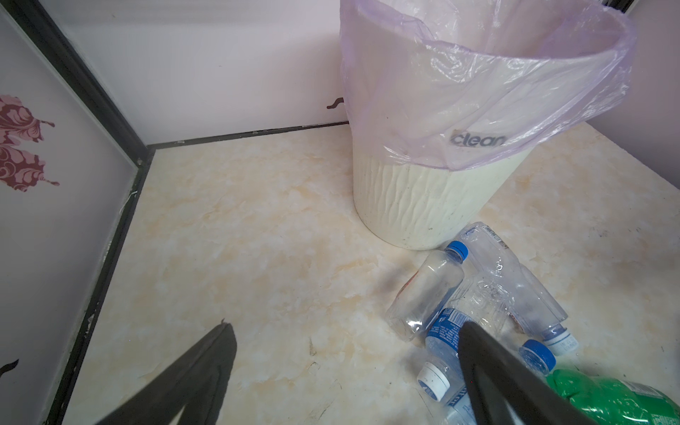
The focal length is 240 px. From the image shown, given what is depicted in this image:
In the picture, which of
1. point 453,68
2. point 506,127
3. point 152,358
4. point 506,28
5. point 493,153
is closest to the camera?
point 453,68

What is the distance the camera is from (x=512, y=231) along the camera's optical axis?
0.436 meters

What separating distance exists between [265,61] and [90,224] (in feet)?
1.419

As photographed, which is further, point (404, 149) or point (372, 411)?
point (372, 411)

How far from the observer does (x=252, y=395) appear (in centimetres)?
28.8

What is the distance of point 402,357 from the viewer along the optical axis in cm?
31.7

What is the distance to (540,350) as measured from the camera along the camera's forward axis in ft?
0.951

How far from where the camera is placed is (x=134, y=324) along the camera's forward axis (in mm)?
329

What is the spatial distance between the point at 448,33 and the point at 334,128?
30.9cm

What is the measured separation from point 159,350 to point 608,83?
0.558m

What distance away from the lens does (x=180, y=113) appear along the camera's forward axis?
0.535m

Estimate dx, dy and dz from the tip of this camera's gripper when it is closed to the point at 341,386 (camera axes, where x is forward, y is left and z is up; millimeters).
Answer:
(202, 3, -164)

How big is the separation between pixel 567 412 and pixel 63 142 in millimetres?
641

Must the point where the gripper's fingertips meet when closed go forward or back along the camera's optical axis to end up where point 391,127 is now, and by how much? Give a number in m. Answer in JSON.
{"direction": "forward", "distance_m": 0.139}

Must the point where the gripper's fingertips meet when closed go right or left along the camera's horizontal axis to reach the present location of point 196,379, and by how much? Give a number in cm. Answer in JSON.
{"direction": "left", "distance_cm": 4.6}

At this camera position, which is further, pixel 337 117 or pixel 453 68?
pixel 337 117

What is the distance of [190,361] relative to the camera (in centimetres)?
7.3

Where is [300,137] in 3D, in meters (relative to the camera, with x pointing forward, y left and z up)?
(0.577, 0.106, 0.146)

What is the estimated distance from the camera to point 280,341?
0.323 meters

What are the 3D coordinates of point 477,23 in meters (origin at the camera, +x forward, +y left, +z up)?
(0.346, -0.194, 0.243)

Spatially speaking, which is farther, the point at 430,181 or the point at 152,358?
the point at 152,358

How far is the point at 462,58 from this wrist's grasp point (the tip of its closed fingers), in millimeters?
182

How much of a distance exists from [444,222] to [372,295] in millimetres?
148

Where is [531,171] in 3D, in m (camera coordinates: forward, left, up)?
(0.530, -0.416, 0.063)

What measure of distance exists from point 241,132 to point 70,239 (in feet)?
1.192

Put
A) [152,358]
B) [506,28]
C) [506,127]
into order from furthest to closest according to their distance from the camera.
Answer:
[506,28] > [152,358] > [506,127]

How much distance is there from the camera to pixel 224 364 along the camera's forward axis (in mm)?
90
